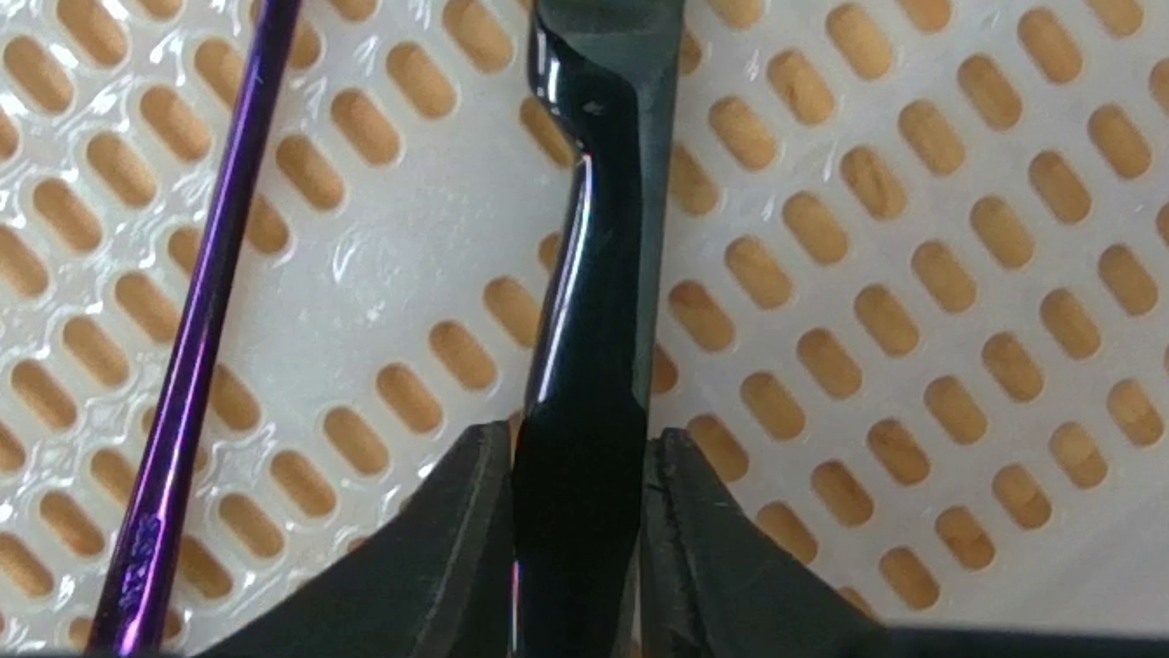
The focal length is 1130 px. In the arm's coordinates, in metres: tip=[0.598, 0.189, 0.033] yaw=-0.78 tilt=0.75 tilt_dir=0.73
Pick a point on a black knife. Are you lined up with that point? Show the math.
Black knife: pixel (609, 95)
Spot straight below the gripper: (563, 453)
Offset right in the picture ≈ 0.004 m
Offset up in the picture ≈ 0.045 m
Picture right, in the arm's axes = (cos(yaw), sin(yaw)) = (cos(-0.78), sin(-0.78)) = (0.711, -0.703)
Picture up, in the arm's axes = (-sin(yaw), cos(yaw)) = (0.703, 0.711)
Move = offset right × picture right + offset up × picture up = 0.004 × (0.711, -0.703) + 0.045 × (0.703, 0.711) = (0.034, 0.029) m
Target = tip + move = (0.598, 0.189) + (0.034, 0.029) = (0.632, 0.218) m
Length of the move = √(0.034² + 0.029²) = 0.045 m
Lined up (within 0.02 m)? 0.045 ≥ 0.02, so no
